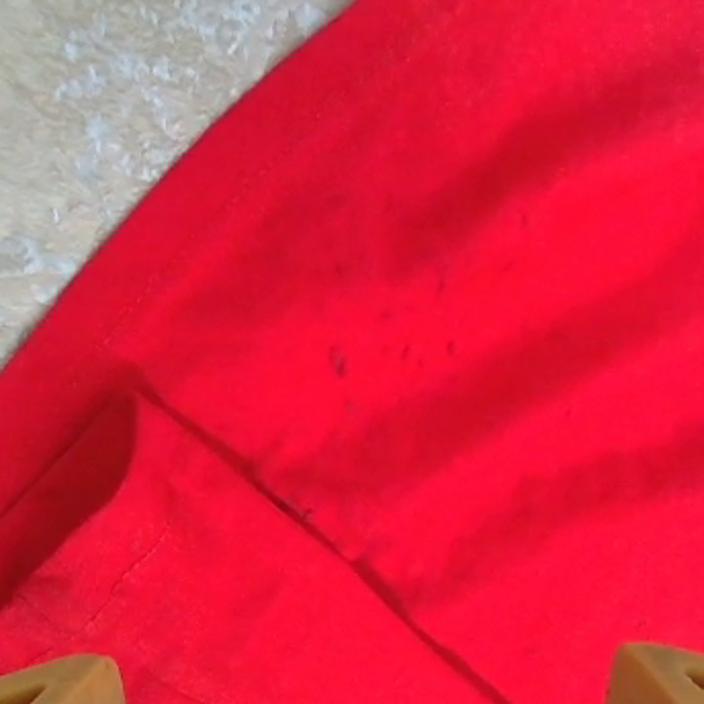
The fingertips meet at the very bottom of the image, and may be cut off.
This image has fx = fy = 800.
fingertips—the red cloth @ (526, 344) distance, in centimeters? Approx. 14.1 cm
